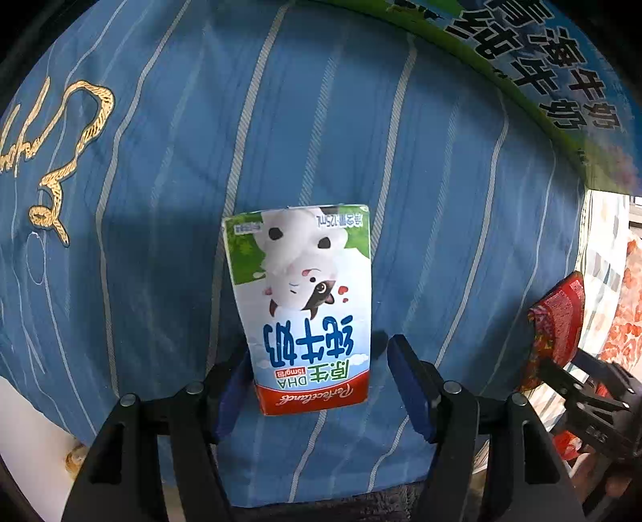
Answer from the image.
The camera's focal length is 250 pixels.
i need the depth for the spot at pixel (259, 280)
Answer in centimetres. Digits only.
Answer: 8.1
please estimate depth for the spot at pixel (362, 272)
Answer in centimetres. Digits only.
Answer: 8.7
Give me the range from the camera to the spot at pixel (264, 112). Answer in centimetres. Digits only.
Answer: 8.1
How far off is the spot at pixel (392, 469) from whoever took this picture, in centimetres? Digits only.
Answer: 16.7
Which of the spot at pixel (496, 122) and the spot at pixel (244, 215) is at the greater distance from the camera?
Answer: spot at pixel (496, 122)
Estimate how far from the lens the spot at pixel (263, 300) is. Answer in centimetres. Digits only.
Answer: 8.3
